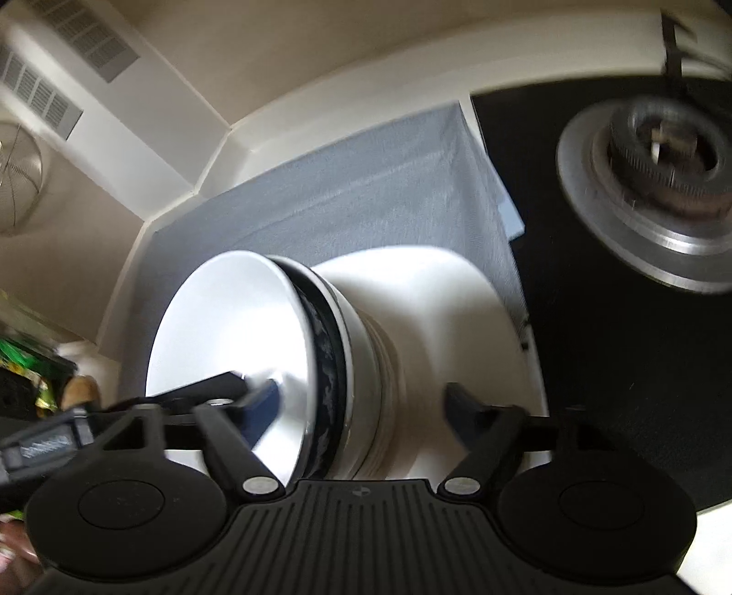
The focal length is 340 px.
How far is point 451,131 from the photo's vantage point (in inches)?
10.26

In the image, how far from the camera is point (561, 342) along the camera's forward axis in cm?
16.9

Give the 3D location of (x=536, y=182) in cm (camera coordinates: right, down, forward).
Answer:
(13.5, -8.9, 22.1)

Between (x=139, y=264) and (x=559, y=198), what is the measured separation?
587 millimetres

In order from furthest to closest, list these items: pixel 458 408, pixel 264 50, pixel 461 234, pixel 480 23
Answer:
pixel 264 50, pixel 480 23, pixel 461 234, pixel 458 408

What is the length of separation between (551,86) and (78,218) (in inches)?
26.55

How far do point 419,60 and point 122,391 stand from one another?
571 mm

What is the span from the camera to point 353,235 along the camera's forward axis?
26.2 cm

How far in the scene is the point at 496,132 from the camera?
0.259 m

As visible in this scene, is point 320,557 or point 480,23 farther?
point 480,23

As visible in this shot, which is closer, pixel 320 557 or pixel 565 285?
pixel 320 557

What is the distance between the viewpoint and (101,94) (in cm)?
32.2

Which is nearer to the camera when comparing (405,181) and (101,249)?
(405,181)

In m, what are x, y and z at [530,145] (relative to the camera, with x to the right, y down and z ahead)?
(0.143, -0.128, 0.236)

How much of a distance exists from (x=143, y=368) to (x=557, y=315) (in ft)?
1.433

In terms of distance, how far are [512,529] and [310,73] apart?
1.634 ft

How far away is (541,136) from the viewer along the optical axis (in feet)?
0.768

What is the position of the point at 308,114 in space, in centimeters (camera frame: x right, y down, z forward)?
(-6.6, -26.2, 43.0)

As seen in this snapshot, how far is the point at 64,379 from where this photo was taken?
22.09 inches

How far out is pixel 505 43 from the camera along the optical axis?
0.281m

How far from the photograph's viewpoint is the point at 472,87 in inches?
11.21

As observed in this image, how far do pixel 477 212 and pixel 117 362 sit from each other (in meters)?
0.513

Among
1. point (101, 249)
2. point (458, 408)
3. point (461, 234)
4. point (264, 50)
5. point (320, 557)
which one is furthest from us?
point (101, 249)
